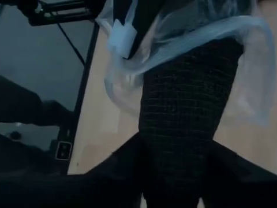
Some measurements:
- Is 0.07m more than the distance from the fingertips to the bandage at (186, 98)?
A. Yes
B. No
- A
